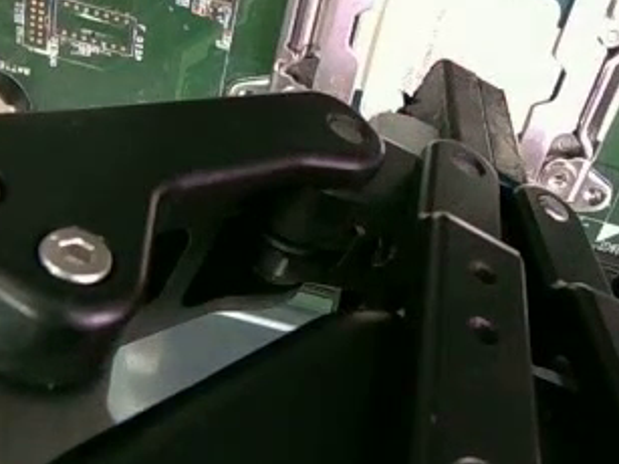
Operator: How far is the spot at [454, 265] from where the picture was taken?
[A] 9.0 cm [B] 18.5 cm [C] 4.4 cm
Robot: A
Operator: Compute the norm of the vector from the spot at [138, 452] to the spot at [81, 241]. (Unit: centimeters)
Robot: 2.1 cm
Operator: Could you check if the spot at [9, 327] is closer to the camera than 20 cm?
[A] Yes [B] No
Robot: A
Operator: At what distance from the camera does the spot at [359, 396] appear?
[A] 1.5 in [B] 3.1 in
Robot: B
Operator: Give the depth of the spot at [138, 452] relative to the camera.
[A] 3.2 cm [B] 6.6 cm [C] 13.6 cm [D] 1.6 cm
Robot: B
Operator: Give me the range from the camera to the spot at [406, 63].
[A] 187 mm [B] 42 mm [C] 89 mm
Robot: A
